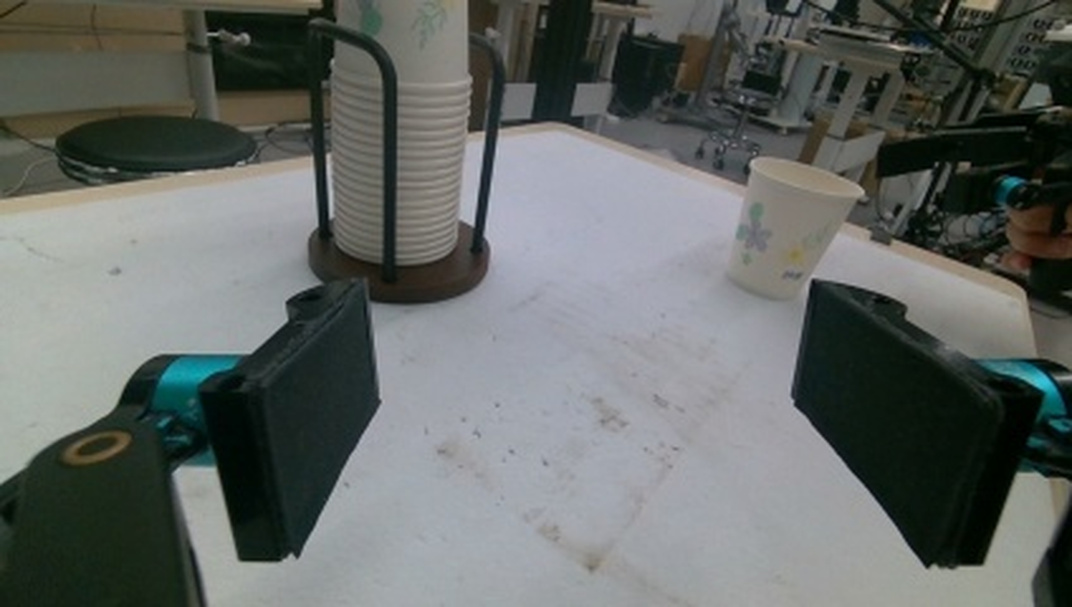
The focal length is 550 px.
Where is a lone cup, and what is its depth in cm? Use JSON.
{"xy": [795, 226], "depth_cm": 34.7}
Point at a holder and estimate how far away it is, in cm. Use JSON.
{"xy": [390, 168], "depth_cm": 26.2}
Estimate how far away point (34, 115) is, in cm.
170.1
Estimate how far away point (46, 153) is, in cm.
175.1
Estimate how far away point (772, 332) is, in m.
0.340
